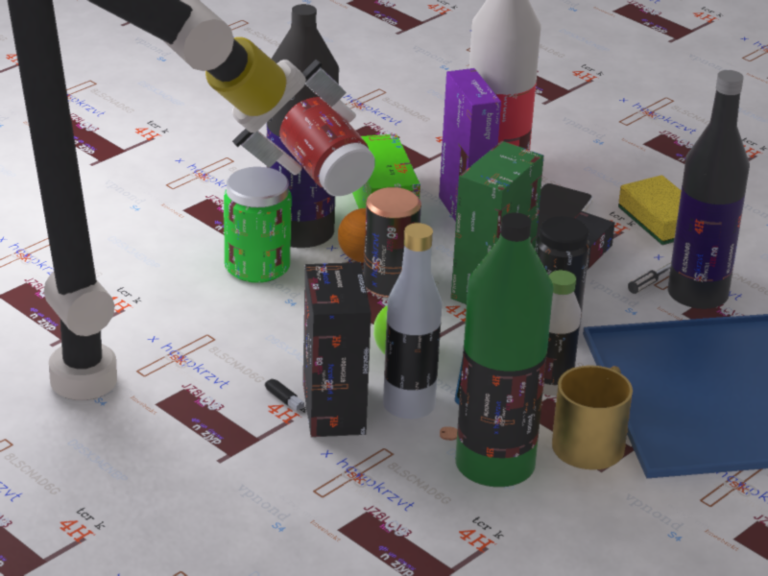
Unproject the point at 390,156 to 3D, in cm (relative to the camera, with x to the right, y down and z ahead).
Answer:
(0.8, -17.1, 261.4)

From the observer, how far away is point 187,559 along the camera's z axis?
81.15 inches

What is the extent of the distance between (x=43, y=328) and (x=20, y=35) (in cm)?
47.8

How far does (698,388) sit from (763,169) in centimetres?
53.5

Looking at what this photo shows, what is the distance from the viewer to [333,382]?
7.204 feet

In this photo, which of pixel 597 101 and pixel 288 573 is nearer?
pixel 288 573

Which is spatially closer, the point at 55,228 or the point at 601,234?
the point at 55,228

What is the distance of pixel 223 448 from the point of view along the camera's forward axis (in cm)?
221.3

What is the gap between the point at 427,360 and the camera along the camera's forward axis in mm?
2231

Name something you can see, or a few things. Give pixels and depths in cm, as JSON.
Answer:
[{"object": "box", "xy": [487, 204], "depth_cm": 237.0}, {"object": "bottle", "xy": [504, 360], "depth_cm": 208.2}]

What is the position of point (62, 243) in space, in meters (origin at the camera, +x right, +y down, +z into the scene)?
(-0.344, -0.048, 2.166)

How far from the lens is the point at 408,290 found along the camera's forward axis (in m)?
2.19

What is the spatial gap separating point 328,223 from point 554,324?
0.41 m

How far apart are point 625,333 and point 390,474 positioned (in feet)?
1.29

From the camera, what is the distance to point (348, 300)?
216.7 centimetres

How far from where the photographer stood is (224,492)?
84.71 inches

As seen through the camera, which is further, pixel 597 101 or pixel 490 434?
pixel 597 101

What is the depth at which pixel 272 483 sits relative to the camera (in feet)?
7.11
